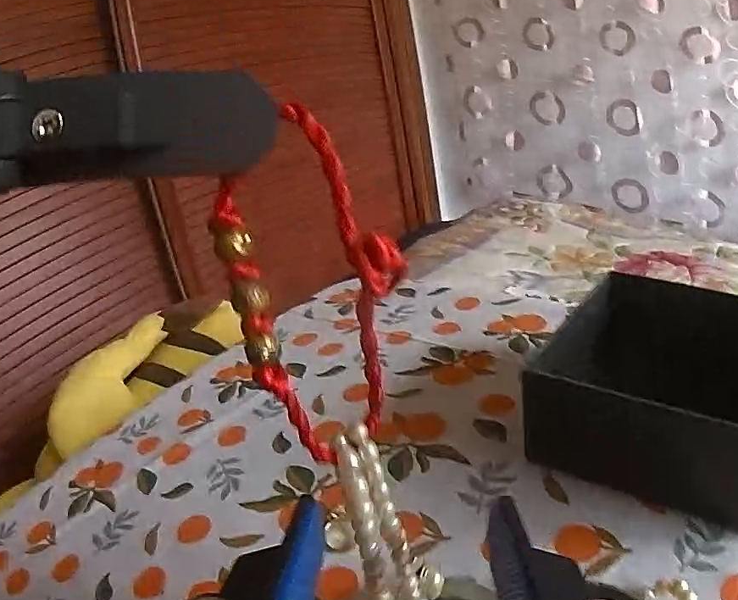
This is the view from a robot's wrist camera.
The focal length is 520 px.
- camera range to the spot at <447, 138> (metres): 2.31
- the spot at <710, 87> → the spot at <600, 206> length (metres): 0.70
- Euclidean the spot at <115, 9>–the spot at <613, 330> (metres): 0.89
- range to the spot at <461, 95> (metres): 2.17
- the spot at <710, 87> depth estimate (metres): 1.50
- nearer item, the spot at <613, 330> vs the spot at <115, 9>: spot at <613, 330>
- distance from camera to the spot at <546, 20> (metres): 1.79
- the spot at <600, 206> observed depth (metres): 1.99
